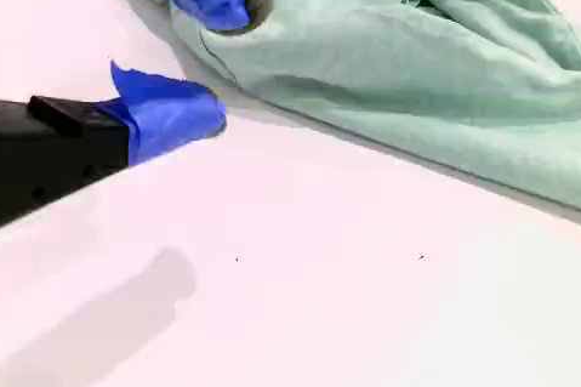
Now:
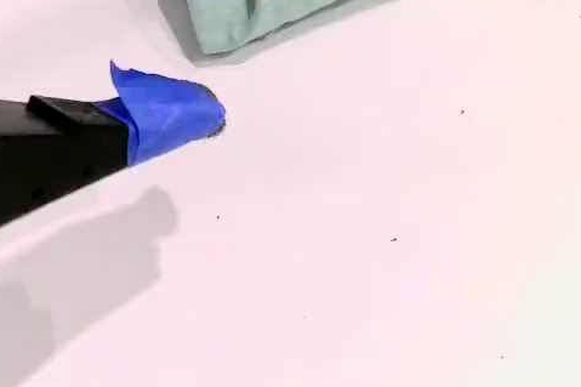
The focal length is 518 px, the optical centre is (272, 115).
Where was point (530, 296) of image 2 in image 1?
out of view
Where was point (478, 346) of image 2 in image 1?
[544, 353]
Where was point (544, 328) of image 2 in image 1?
out of view
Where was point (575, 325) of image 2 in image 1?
out of view
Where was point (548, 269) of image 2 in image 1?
out of view
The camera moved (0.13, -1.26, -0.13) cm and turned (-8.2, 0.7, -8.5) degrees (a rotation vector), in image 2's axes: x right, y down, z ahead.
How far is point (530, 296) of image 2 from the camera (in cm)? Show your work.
Match in image 1: out of view, so can't triangulate
Depth ~ 14.1 cm
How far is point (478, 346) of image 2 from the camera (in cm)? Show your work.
Match in image 1: (544, 353)
Lens distortion: too large to triangulate
Depth ~ 13.0 cm
